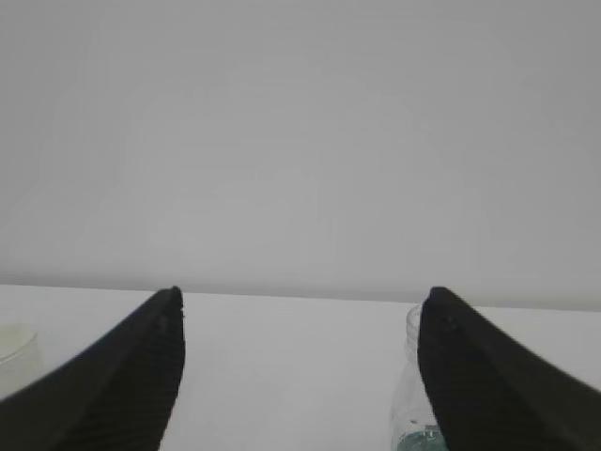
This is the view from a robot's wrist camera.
Depth reading at the spot at (515, 291)? Answer: 55.2cm
So is the spot at (483, 356) further from the camera than 14cm, would you say? True or false? Answer: false
Which one's further back, the spot at (70, 150) or the spot at (92, 418)? Answer: the spot at (70, 150)
The spot at (145, 25) is how far from the spot at (92, 418)? Answer: 57.0cm
